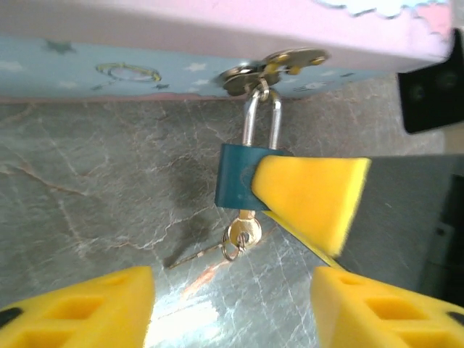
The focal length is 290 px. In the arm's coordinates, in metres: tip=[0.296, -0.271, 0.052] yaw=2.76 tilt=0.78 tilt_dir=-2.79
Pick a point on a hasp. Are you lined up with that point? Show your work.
Hasp: pixel (279, 61)
Where the gripper would land if lowered vertically: (177, 255)
Offset right in the picture ≈ 0.006 m
Offset up in the picture ≈ 0.068 m
Picture right, in the arm's axes = (cos(yaw), sin(yaw)) = (cos(2.76), sin(2.76)) = (-0.928, 0.372)
Picture up, in the arm's axes = (-sin(yaw), cos(yaw)) = (-0.372, -0.928)
Move = offset right × picture right + offset up × picture up = 0.006 × (-0.928, 0.372) + 0.068 × (-0.372, -0.928) = (-0.031, -0.061) m
Goal = tip + move = (0.296, -0.271) + (-0.031, -0.061) = (0.265, -0.332) m
Distance to move = √((-0.031)² + (-0.061)²) = 0.068 m
Lined up (within 0.02 m)? 0.068 ≥ 0.02, so no
